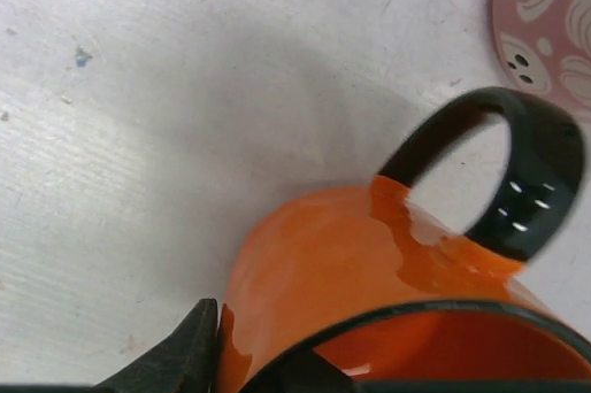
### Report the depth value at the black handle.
8.2 centimetres

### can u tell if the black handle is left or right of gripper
Right

